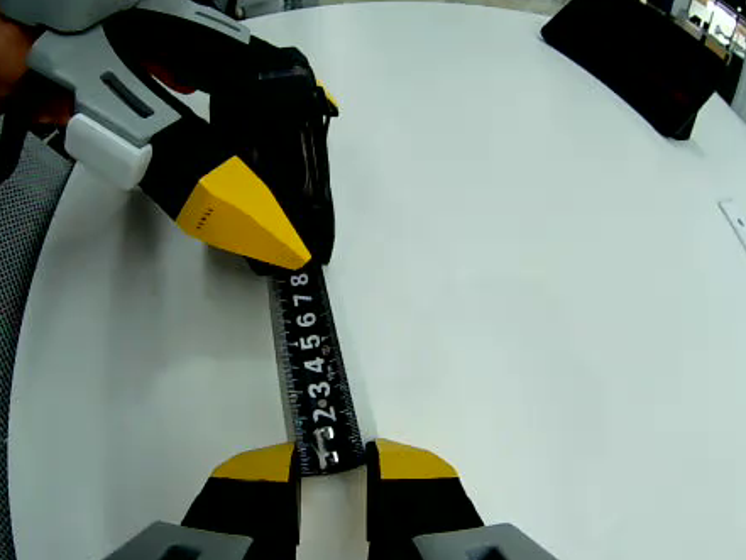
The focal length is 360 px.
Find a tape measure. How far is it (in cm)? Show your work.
Position in the image: (305, 335)
Opposite edges: (281, 377), (343, 364)
Apparent size = √((343 - 281)² + (377 - 364)²) = 63 px
True size ≈ 2.3 cm
Depth = focal length × true size / apparent size = 360 × 2.3 / 63 = 13.1 cm
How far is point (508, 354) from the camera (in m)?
0.138
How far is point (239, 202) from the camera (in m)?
0.126
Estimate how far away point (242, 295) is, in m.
0.167
